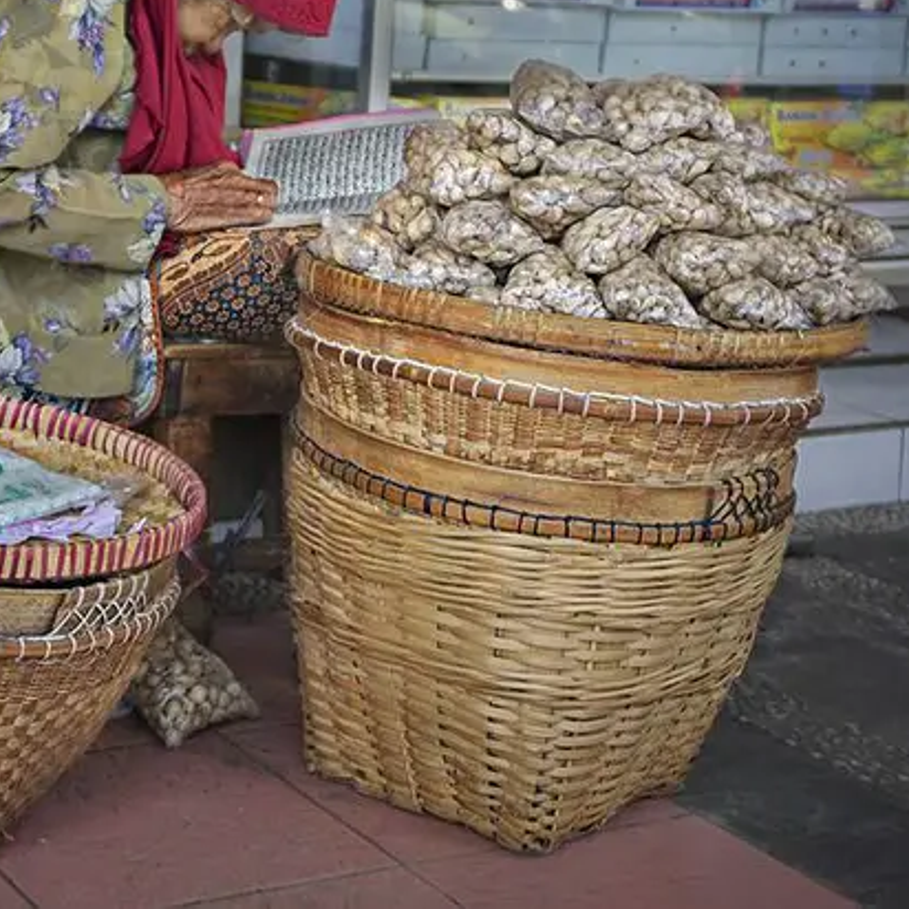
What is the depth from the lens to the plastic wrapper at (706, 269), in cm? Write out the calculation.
Edges: (654, 259), (761, 259)
Real span parallel to the image plane ≈ 15.2 cm
Apparent span = 761 − 654 = 107 px
Focal length ≈ 2150 px
Distance from the camera = focal length × real span / apparent span = 2150 × 15.2 / 107 = 305.4 cm
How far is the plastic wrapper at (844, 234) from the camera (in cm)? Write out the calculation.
Edges: (793, 228), (896, 239)
Real span parallel to the image plane ≈ 15.9 cm
Apparent span = √((896 − 793)² + (239 − 228)²) = 104 px
Distance from the camera = focal length × real span / apparent span = 2150 × 15.9 / 104 = 328.7 cm
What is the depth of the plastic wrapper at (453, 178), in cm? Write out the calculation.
Edges: (405, 187), (503, 166)
Real span parallel to the image plane ≈ 14.6 cm
Apparent span = √((503 − 405)² + (187 − 166)²) = 100 px
Distance from the camera = focal length × real span / apparent span = 2150 × 14.6 / 100 = 313.9 cm
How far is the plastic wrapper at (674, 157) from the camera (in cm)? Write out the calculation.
Edges: (637, 154), (711, 166)
Real span parallel to the image plane ≈ 11.1 cm
Apparent span = √((711 − 637)² + (166 − 154)²) = 75 px
Distance from the camera = focal length × real span / apparent span = 2150 × 11.1 / 75 = 318.2 cm
